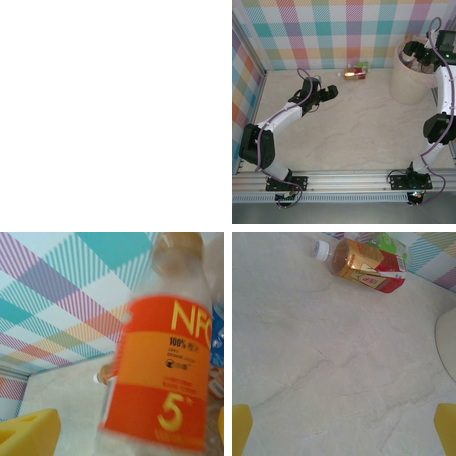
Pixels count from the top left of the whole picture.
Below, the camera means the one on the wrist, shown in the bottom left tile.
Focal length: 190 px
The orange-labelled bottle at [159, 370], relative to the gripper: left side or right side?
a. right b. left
a.
